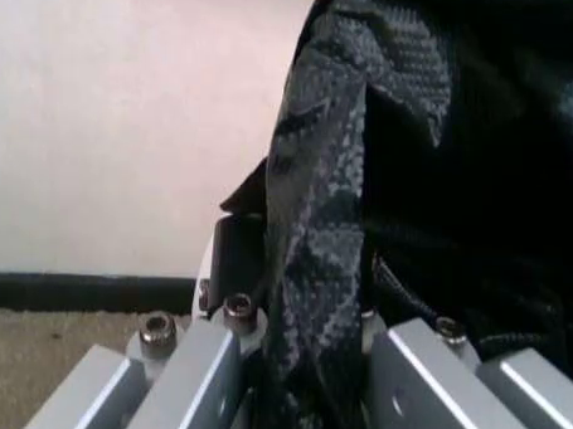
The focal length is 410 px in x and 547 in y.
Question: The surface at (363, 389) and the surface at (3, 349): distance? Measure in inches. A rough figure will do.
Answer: 21 inches.

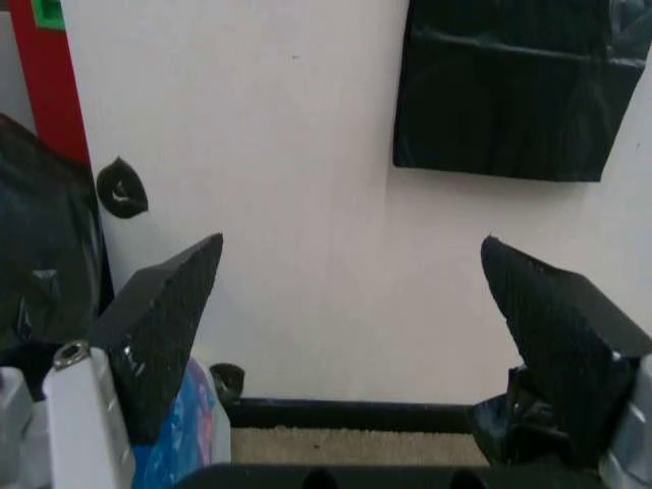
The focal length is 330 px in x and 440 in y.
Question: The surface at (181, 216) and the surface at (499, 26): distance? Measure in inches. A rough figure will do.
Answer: 18 inches.

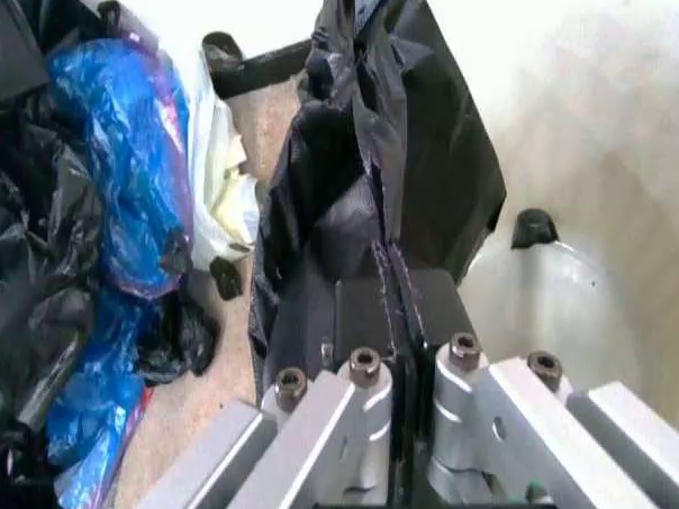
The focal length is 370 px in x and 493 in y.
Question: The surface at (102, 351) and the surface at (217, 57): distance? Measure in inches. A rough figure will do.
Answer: 16 inches.

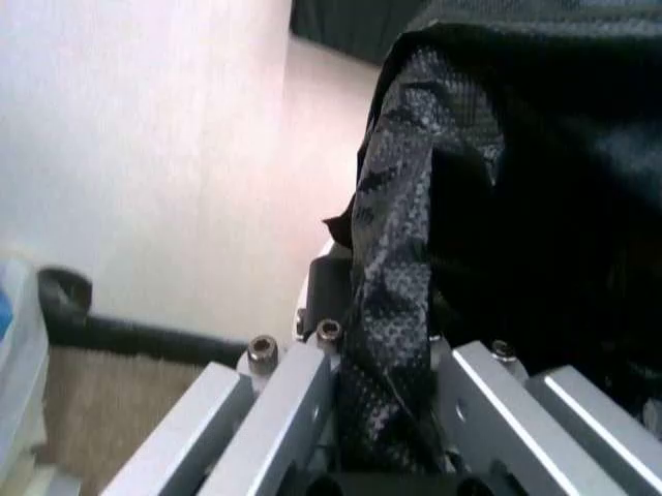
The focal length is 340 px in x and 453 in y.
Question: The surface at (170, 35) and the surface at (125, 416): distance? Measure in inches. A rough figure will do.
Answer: 15 inches.

